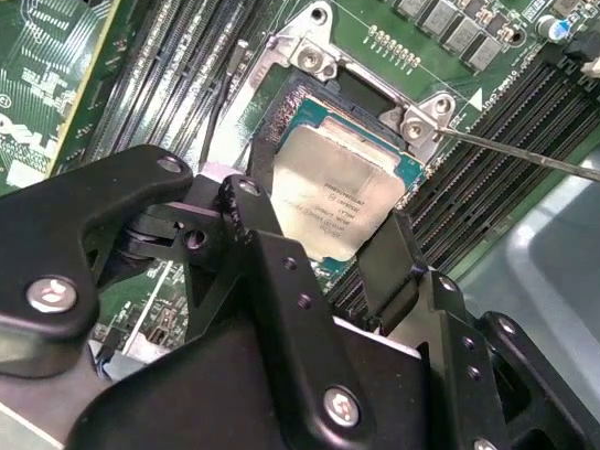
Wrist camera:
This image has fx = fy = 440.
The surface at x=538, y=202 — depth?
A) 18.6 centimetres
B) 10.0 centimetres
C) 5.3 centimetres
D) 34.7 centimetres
A
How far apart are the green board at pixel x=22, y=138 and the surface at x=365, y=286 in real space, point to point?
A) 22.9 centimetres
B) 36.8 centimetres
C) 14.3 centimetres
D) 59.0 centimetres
C
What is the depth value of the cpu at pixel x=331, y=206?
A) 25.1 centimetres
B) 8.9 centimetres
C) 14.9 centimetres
C
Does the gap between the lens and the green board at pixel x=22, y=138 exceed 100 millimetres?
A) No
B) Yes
B
